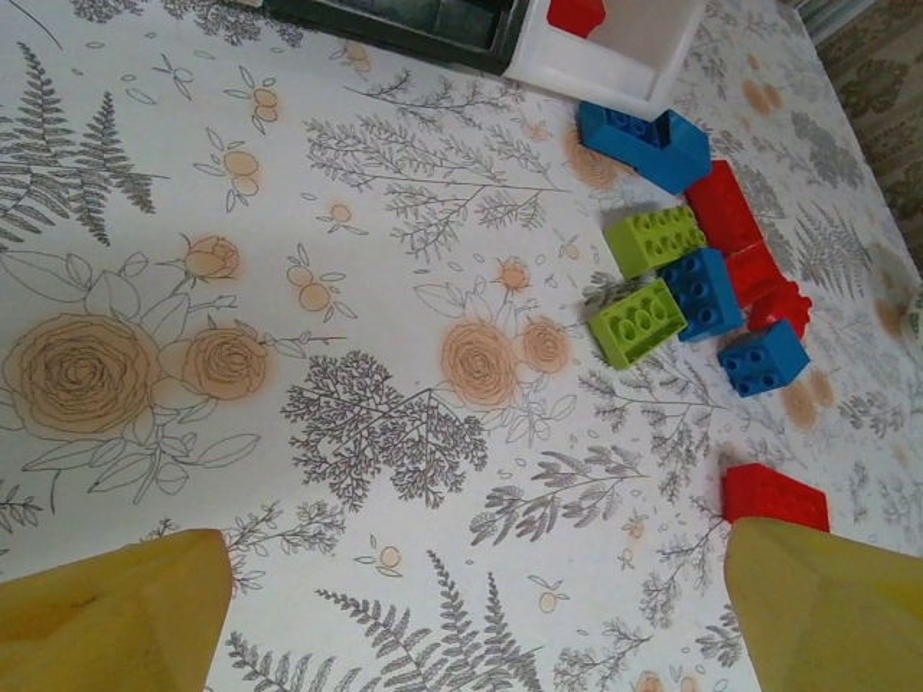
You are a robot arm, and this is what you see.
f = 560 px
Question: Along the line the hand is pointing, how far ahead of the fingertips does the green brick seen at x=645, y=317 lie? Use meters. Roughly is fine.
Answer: That'd be 0.22 m.

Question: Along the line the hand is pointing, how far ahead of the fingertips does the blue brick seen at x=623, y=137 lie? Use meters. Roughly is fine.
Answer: That'd be 0.30 m.

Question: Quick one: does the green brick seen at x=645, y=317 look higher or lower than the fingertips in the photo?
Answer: In the photo, the green brick seen at x=645, y=317 appears higher than the fingertips.

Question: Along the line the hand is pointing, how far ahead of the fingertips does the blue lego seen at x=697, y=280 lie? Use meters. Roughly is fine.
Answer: That'd be 0.24 m.

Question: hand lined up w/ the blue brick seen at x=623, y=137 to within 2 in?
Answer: no

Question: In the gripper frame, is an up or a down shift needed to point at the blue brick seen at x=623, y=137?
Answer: In the gripper's frame, the vertical direction toward the blue brick seen at x=623, y=137 is up.

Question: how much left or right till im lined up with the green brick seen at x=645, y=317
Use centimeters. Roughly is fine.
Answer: For the green brick seen at x=645, y=317: 10 cm right.

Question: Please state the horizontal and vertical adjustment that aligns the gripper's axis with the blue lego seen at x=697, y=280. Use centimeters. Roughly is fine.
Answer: To center the blue lego seen at x=697, y=280 on the tool axis, the gripper moves 13 cm right and 4 cm down.

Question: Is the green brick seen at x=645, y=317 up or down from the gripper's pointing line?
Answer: In the gripper's frame, the vertical direction toward the green brick seen at x=645, y=317 is down.

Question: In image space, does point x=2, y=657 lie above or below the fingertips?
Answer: Point x=2, y=657 appears below the fingertips in the image.

